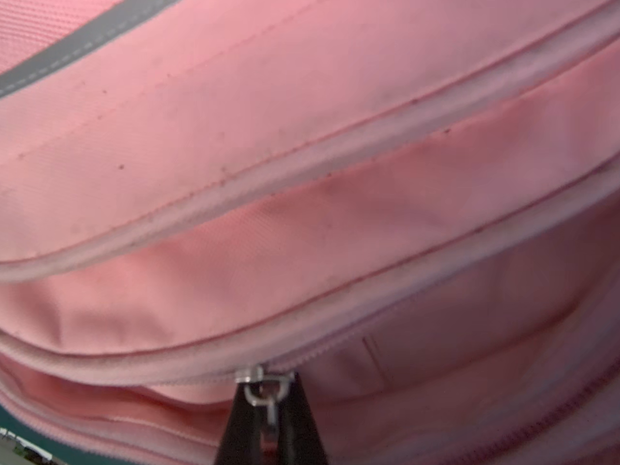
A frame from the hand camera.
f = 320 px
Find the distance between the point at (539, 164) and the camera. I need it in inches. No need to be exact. 3 inches
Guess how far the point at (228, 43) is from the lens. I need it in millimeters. 70 millimeters
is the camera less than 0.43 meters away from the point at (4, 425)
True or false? True
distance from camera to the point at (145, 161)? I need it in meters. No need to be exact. 0.07 meters
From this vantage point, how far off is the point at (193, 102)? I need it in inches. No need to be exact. 3 inches
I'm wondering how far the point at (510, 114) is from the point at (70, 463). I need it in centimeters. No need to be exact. 26 centimeters
